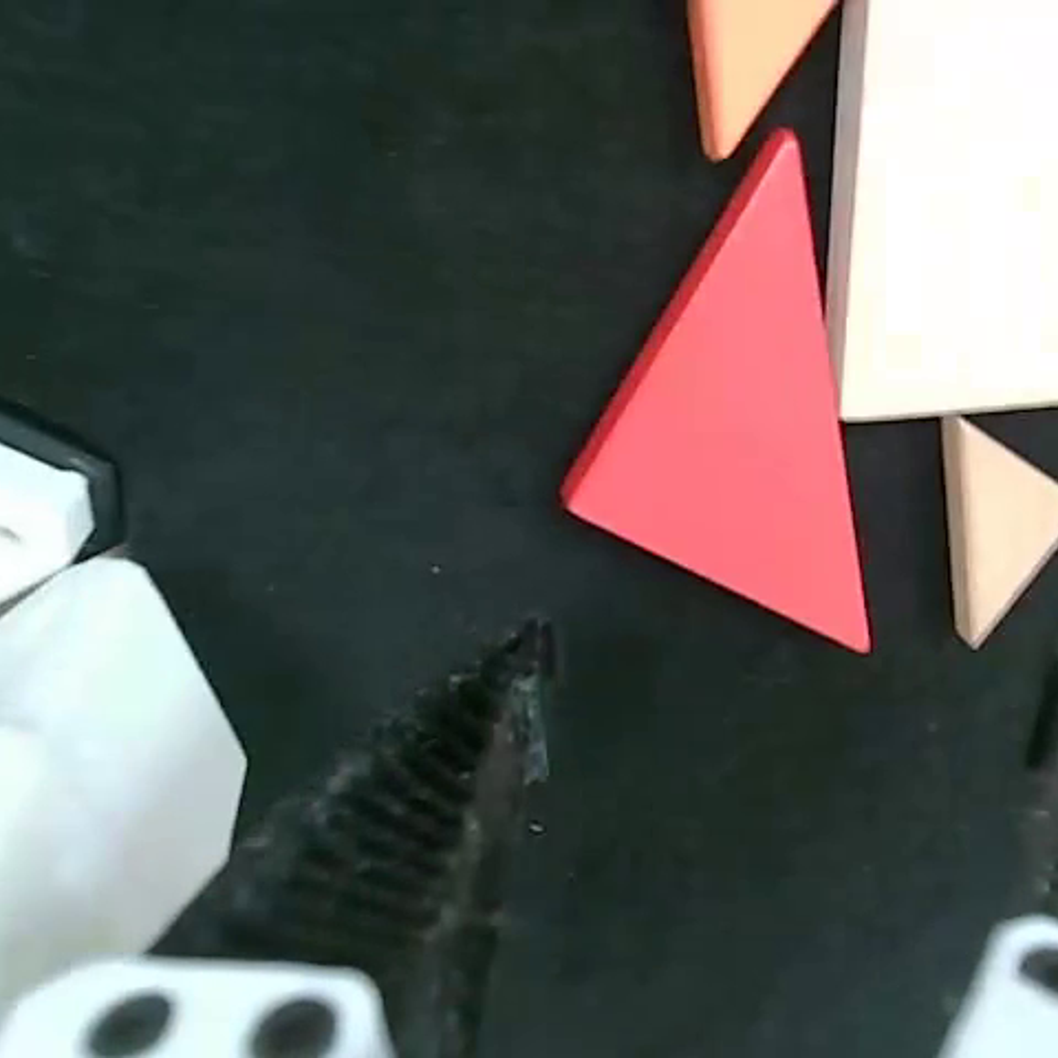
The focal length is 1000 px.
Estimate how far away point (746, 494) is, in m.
0.17
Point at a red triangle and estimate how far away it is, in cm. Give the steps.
Pixel: (741, 430)
Edge pixels: (595, 423), (837, 388)
Size in pixels = √((837 - 595)² + (423 - 388)²) = 245 px
True size ≈ 4.2 cm
Depth = focal length · true size / size in pixels = 1000 · 4.2 / 245 = 17.1 cm
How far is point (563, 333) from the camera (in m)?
0.16
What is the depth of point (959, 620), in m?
0.20
